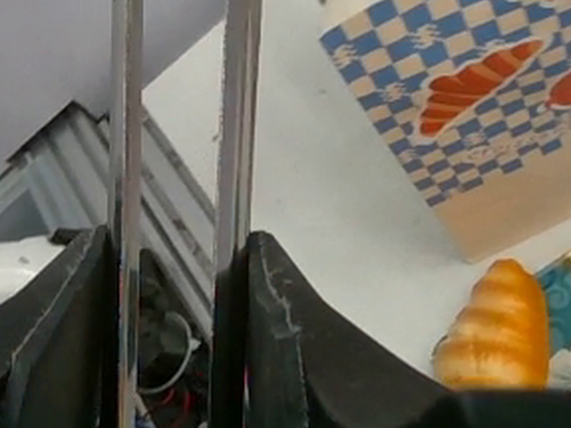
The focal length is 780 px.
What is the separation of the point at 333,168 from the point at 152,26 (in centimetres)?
27.0

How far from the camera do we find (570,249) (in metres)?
0.52

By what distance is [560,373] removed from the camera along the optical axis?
500 millimetres

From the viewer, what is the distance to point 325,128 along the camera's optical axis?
657mm

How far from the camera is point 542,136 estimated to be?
17.70 inches

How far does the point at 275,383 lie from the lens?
8.1cm

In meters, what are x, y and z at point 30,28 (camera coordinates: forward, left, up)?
(0.708, 0.241, 0.175)

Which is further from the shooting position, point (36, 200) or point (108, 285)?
point (36, 200)

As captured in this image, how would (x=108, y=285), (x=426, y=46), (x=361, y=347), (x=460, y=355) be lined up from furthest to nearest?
(x=460, y=355) → (x=426, y=46) → (x=108, y=285) → (x=361, y=347)

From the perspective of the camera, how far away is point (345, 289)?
588 mm

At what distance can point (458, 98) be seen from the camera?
1.312 ft

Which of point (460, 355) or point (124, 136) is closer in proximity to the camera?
point (124, 136)

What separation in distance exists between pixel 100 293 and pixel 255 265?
2.5 cm

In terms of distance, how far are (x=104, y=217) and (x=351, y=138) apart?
0.806 ft

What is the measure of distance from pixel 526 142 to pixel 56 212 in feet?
1.55

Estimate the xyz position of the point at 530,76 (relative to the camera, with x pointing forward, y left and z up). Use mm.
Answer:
(403, -123, 70)

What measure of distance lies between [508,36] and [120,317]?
0.960 feet

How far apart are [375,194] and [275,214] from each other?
0.09 meters

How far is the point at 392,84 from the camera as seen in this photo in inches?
14.81

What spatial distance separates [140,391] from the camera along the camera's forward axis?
59.5 cm

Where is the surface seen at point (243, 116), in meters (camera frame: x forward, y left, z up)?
(0.141, 0.008, 0.018)

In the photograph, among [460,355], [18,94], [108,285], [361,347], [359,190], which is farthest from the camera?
[18,94]

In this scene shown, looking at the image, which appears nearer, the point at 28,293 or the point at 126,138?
the point at 28,293
